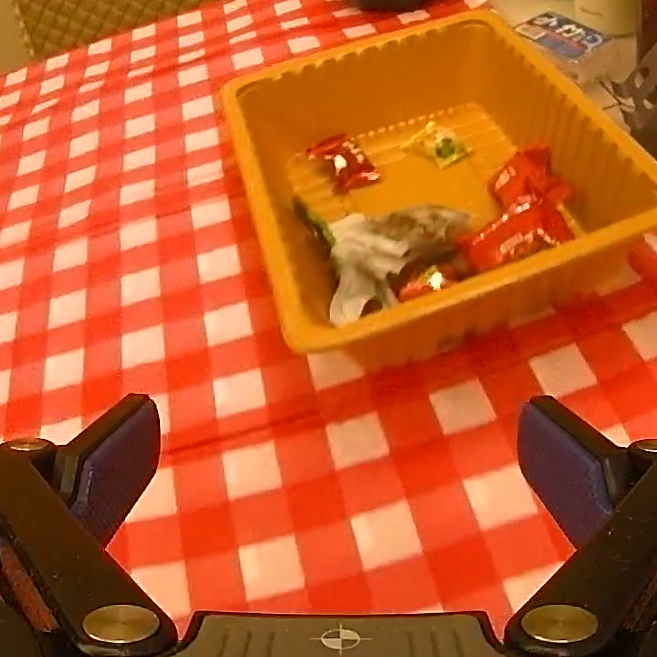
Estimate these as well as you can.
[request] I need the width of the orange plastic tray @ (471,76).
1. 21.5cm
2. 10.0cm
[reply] 1
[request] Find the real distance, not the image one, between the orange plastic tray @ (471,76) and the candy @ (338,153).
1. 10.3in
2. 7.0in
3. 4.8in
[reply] 3
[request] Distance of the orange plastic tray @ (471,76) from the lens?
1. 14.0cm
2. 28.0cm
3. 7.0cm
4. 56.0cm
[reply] 4
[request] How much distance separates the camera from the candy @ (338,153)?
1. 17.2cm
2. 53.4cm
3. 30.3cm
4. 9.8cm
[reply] 2
